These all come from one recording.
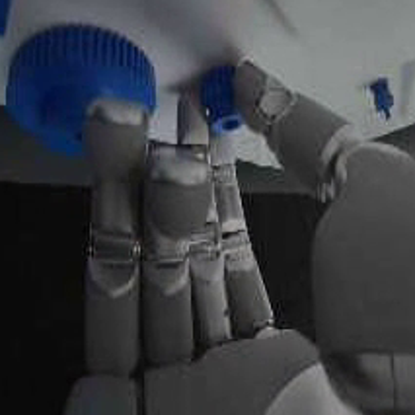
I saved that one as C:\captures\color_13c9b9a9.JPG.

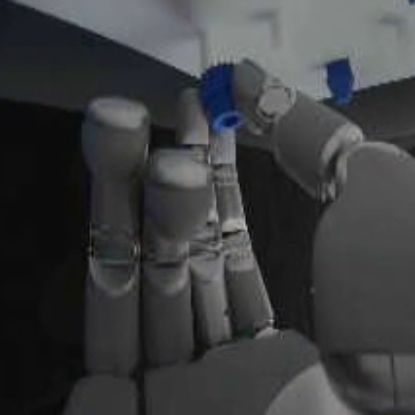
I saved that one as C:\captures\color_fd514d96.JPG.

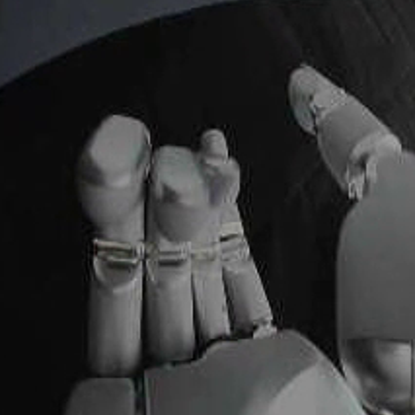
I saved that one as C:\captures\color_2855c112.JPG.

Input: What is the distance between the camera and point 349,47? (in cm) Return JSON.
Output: {"answer_cm": 92.7}
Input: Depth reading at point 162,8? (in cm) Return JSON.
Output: {"answer_cm": 28.2}
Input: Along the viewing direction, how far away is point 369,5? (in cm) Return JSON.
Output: {"answer_cm": 104.3}
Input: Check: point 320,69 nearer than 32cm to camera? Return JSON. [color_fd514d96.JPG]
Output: {"answer": true}
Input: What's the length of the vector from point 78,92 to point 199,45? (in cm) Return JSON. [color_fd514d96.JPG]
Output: {"answer_cm": 11.7}
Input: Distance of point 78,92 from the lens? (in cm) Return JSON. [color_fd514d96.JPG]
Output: {"answer_cm": 20.3}
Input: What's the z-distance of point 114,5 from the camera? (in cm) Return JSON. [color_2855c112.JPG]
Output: {"answer_cm": 22.9}
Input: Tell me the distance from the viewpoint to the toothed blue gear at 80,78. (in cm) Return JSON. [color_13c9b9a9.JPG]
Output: {"answer_cm": 8.3}
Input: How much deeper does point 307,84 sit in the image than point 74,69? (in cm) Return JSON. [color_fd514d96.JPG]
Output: {"answer_cm": 4.2}
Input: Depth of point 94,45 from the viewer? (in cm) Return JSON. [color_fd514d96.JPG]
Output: {"answer_cm": 14.6}
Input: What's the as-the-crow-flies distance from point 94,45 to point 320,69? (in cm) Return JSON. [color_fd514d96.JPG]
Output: {"answer_cm": 16.4}
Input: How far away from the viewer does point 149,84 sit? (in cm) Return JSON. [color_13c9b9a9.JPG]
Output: {"answer_cm": 10.2}
